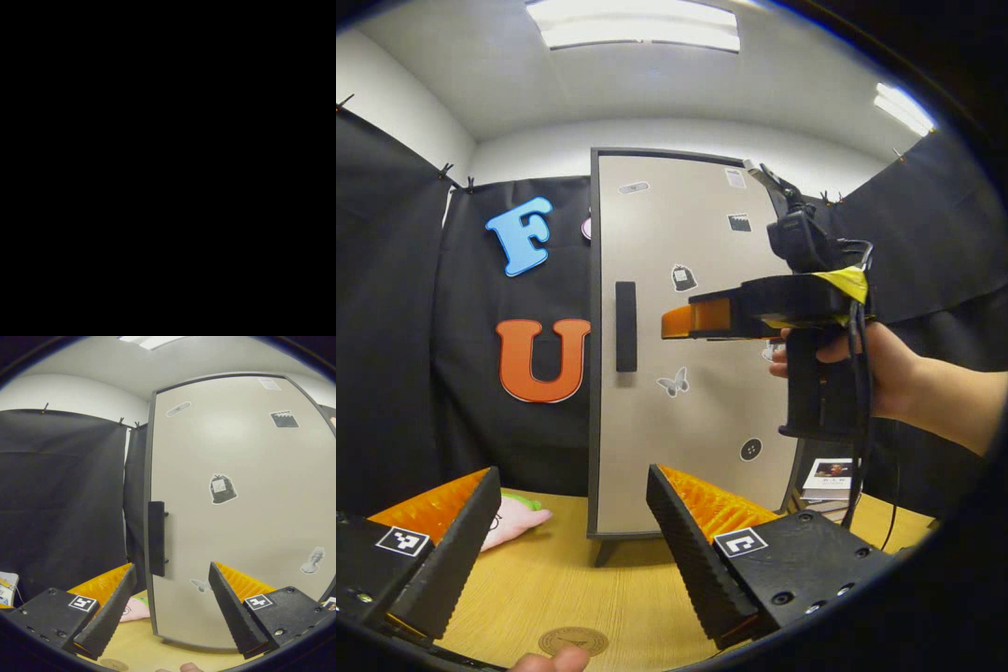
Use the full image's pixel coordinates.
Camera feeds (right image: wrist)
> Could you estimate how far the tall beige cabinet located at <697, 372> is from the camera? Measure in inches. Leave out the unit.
18.8
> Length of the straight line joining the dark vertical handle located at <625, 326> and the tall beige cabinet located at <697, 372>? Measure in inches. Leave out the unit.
5.6
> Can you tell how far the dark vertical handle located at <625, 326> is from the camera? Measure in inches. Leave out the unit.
17.7
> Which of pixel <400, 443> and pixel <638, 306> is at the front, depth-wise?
pixel <638, 306>
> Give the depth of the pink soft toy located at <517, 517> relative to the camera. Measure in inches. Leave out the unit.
17.7
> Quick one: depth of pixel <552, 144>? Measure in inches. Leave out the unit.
60.4
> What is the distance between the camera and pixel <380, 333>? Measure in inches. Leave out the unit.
21.8
